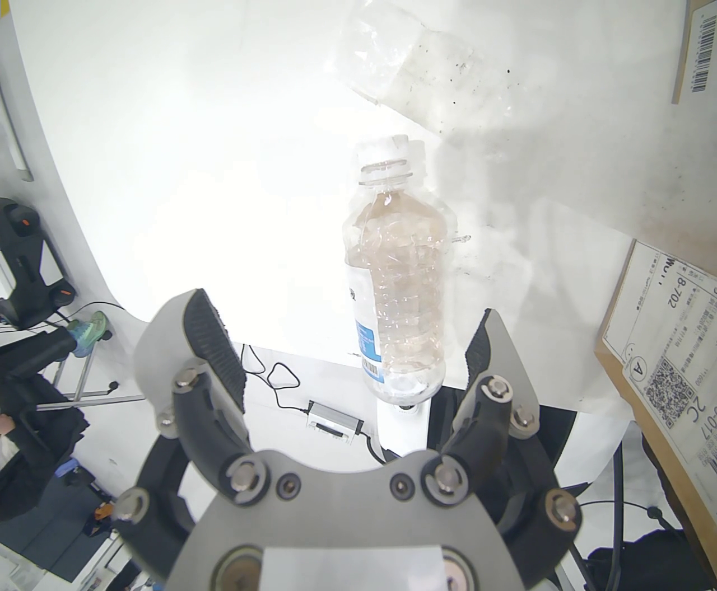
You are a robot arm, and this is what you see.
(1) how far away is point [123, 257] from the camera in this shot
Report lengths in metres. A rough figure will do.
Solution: 0.31 metres
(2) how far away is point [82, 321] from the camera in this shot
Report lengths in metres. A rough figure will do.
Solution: 1.63 metres
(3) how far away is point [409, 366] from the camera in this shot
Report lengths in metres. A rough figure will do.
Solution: 0.19 metres
